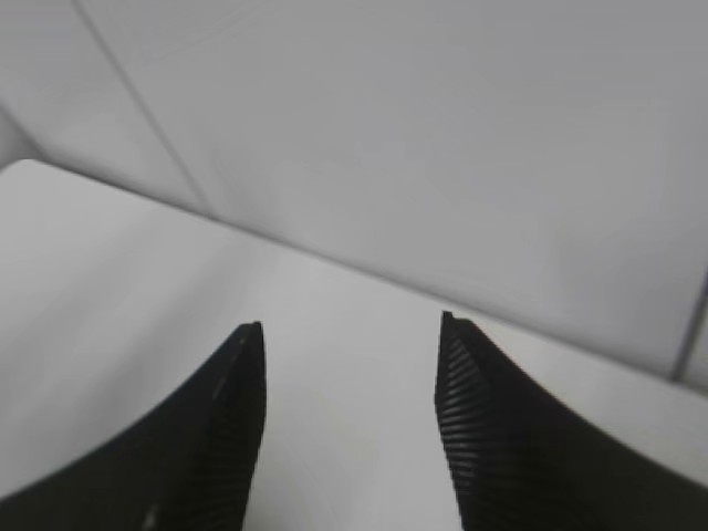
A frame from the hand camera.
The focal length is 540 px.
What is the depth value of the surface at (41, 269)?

The surface at (41, 269) sits about 59.2cm away.

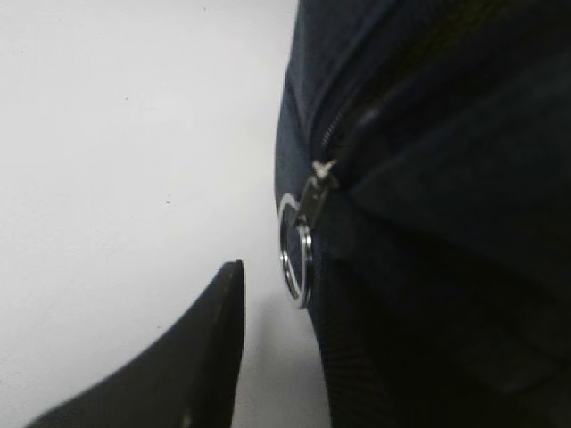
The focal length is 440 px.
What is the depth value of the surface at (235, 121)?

The surface at (235, 121) sits about 21.3cm away.

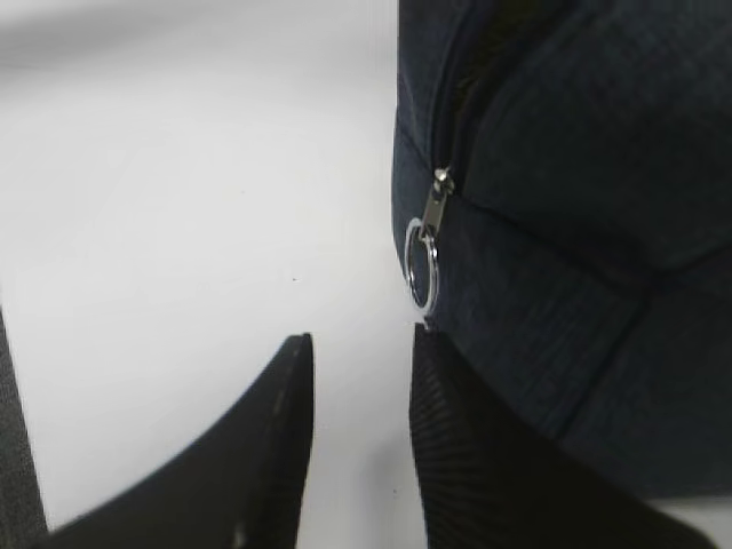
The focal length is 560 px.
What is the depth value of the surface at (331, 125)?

The surface at (331, 125) sits about 31.5cm away.

